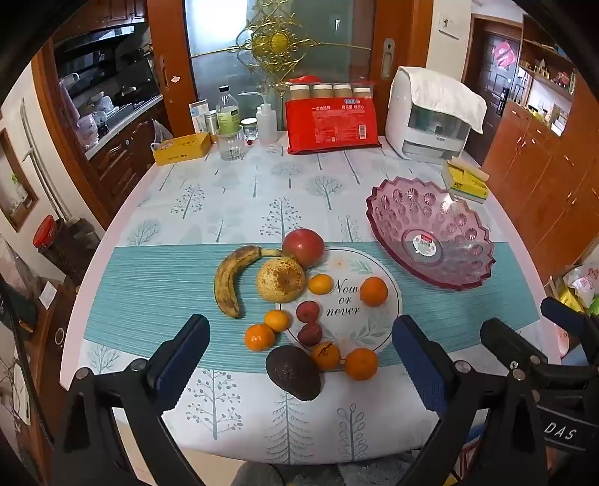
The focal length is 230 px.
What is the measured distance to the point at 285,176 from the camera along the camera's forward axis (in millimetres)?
553

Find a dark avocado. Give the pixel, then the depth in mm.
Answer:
(294, 372), 240 mm

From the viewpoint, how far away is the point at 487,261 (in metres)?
0.320

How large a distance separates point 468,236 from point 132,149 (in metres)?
1.943

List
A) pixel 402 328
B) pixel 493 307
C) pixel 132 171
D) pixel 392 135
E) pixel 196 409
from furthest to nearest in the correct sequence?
pixel 132 171, pixel 392 135, pixel 493 307, pixel 196 409, pixel 402 328

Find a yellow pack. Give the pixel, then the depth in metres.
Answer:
[468,180], 0.492 metres

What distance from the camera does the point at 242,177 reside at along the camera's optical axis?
1.813 ft

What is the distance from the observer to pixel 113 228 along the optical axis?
0.458m

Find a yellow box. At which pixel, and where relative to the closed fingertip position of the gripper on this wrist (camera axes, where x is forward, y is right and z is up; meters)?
[182,148], offset (0.468, -0.361, 0.364)

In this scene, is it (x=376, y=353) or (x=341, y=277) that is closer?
(x=376, y=353)

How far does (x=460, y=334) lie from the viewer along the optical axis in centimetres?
30.6

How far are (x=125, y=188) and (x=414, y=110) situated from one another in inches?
68.07

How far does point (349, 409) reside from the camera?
25.4cm

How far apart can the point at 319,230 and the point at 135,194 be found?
0.543 meters

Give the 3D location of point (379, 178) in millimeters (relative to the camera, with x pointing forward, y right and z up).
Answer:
(554, 212, 197)

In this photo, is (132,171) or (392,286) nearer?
(392,286)

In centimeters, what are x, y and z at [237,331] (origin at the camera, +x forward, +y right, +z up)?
(32.3, -9.1, -11.6)

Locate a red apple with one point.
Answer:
[303,247]

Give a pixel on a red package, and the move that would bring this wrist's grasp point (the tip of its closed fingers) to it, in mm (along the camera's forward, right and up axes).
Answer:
[331, 122], offset (431, 94, 401)

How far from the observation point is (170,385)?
6.7 centimetres

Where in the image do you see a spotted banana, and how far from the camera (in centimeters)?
[228, 280], 34.4 centimeters

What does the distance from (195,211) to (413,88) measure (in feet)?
2.045

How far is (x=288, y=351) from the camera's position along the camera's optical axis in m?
0.259
